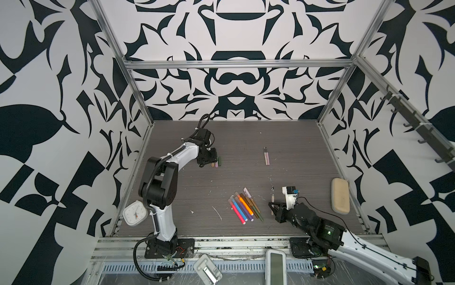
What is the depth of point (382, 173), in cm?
78.3
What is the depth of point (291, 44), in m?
0.887
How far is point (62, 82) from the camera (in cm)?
61.0
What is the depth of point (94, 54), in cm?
77.1
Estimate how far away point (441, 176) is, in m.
0.568
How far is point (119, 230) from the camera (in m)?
0.806
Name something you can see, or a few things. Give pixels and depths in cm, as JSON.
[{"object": "green pen beige body", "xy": [264, 154], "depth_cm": 105.5}, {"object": "aluminium base rail", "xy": [106, 249], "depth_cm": 76.2}, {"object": "black hook rail", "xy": [431, 135], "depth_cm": 56.0}, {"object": "white clamp device", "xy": [203, 267], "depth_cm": 69.0}, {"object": "white tablet device", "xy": [276, 259], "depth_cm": 68.9}]
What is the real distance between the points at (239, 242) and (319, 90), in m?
0.961
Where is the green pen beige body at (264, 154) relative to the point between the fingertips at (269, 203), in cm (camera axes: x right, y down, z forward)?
2.8, -20.1, 24.2
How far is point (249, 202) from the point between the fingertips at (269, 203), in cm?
10.2
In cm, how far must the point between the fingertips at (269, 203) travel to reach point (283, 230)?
13.1
